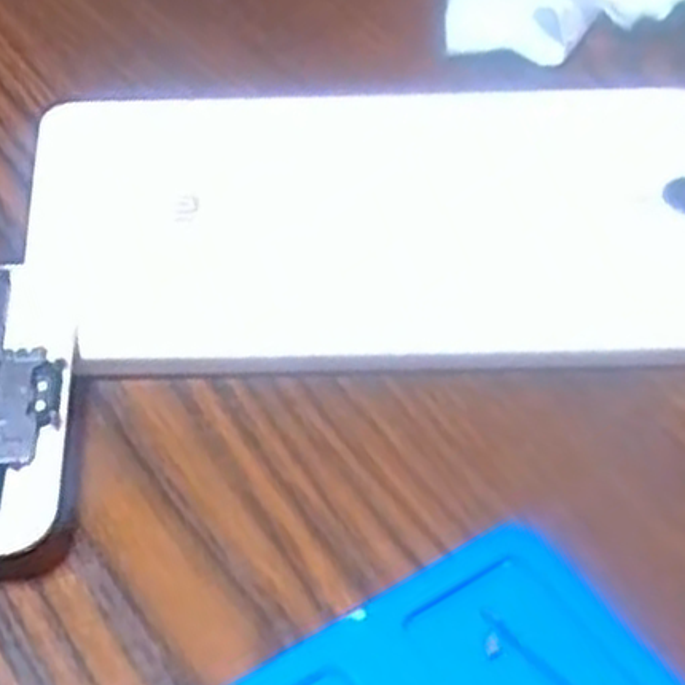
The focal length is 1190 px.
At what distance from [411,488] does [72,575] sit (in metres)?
0.061

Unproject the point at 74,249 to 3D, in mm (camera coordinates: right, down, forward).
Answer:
(-58, -20, 250)

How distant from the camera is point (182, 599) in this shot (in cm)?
19.7

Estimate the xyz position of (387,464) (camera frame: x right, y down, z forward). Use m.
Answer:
(0.007, 0.022, 0.217)

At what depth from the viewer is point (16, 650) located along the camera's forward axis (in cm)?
18.7

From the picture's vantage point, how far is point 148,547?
202 mm

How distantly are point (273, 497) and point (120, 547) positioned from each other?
0.092 ft

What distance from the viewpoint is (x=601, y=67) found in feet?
0.984

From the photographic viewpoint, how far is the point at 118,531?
0.203 meters

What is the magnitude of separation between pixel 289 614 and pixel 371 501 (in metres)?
0.026

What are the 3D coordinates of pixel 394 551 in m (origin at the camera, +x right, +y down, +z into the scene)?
(0.008, 0.035, 0.206)

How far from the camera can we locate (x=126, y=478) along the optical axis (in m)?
0.210

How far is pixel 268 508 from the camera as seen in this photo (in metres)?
0.208

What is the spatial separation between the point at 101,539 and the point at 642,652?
0.290 feet

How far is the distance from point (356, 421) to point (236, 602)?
43 millimetres

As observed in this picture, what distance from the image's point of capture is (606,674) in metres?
0.194

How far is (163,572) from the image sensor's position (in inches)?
7.84
